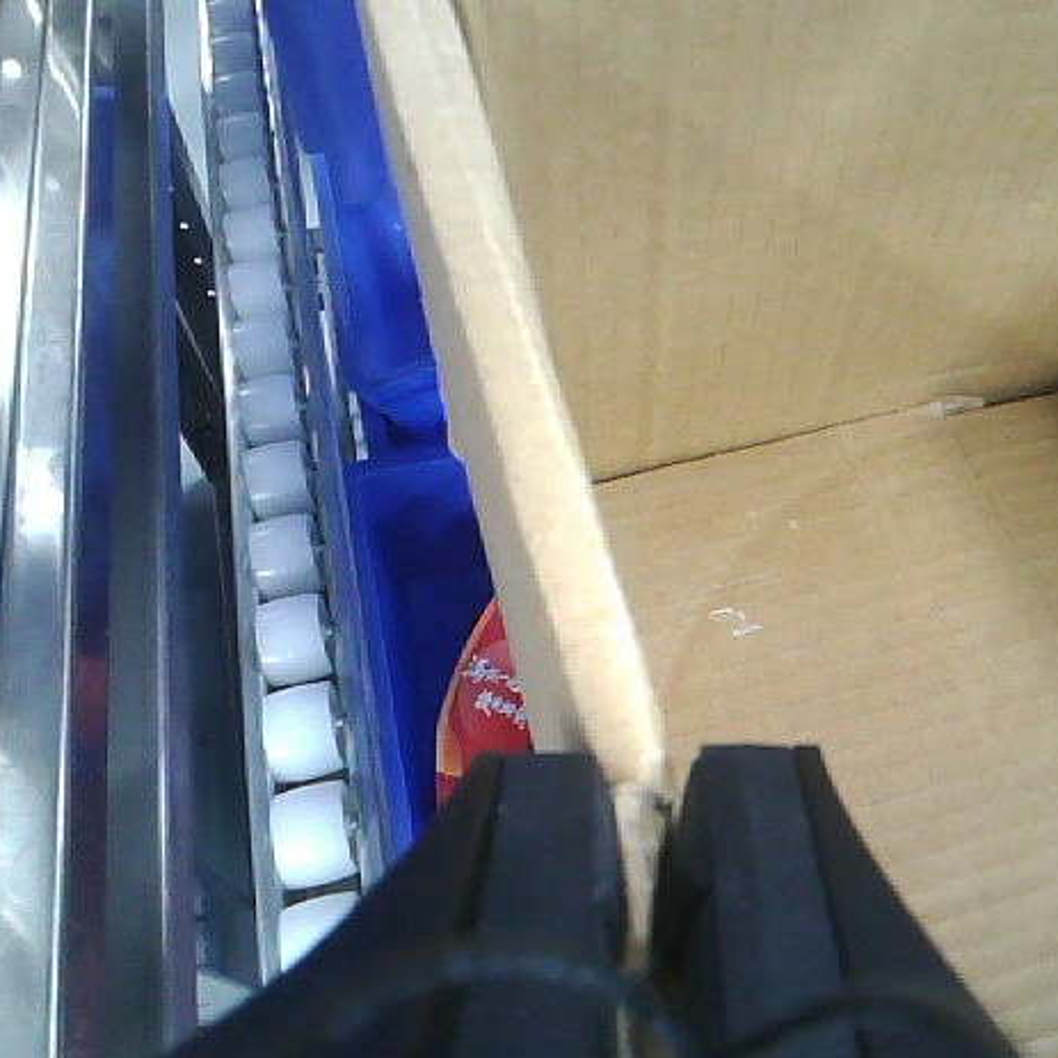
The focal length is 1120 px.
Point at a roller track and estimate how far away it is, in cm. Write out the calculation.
Position in the image: (289, 666)
Endpoints: (232, 490), (342, 482)
Span in the image = √((342 − 232)² + (490 − 482)²) = 110 px
Physical span ≈ 4.4 cm
Distance from the camera = focal length × physical span / span in the image = 1120 × 4.4 / 110 = 44.8 cm
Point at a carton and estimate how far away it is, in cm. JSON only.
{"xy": [951, 343], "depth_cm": 34.1}
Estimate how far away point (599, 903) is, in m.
0.089
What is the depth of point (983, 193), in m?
0.288
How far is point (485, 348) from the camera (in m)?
0.129
